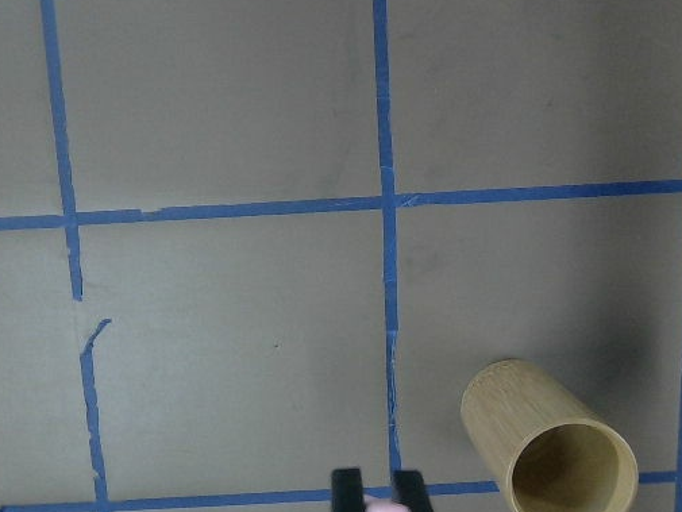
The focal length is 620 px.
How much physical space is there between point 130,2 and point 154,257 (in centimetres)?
18.8

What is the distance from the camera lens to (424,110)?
47.4 centimetres

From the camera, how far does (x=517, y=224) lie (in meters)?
0.49

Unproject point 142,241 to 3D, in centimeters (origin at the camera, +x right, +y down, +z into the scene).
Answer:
(-15.4, -1.1, 48.4)

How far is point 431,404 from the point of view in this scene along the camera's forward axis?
50.5 cm

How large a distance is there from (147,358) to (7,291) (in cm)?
12.1

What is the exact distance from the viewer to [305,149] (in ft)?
1.56

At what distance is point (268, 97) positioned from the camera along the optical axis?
0.47m

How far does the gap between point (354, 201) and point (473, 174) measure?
3.66 inches

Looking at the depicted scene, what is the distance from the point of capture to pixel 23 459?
0.51m

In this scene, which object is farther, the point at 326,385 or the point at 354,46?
the point at 326,385

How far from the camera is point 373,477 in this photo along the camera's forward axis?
51.2cm

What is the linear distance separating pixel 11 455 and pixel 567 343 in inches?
18.26

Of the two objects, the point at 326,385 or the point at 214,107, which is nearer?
the point at 214,107

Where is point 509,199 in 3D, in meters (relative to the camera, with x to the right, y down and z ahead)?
(0.130, -0.044, 0.484)

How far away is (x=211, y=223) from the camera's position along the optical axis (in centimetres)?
48.3

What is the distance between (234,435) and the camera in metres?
0.51

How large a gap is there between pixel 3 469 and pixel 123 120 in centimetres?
30.4

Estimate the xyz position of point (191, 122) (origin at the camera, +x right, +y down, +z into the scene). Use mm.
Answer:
(-113, -101, 472)

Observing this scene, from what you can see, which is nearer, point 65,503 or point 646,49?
point 646,49

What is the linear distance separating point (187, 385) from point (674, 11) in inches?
18.44
